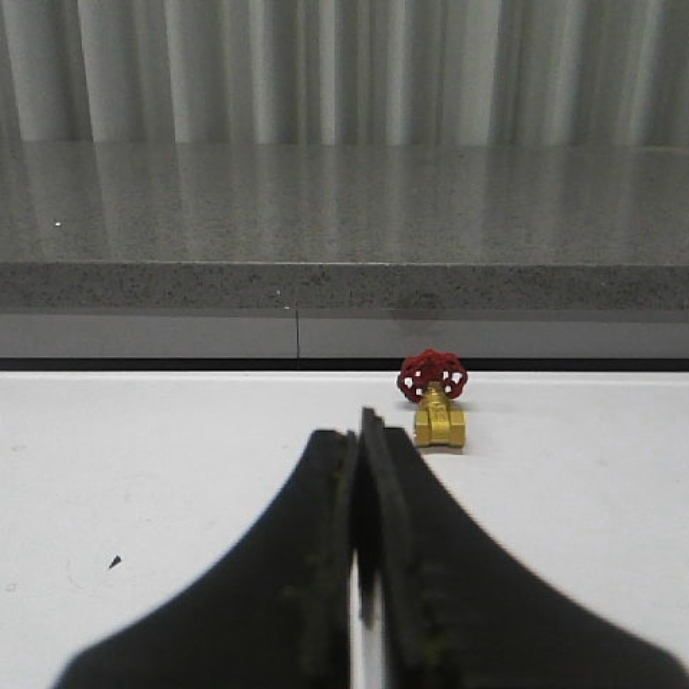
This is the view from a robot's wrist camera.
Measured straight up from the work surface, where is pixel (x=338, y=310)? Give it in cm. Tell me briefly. Its height is 5.5 centimeters.
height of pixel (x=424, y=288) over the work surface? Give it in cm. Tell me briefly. It's 7.4 centimeters up.
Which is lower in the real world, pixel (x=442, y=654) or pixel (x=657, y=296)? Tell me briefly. Pixel (x=657, y=296) is lower.
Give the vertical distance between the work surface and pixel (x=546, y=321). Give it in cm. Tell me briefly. It's 4.1 centimeters up.
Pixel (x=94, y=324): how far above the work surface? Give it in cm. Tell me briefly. Its height is 4.0 centimeters.
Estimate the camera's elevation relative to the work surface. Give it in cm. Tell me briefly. The camera is at 26.7 centimeters.
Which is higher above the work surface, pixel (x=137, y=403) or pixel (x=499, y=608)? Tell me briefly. It's pixel (x=499, y=608).
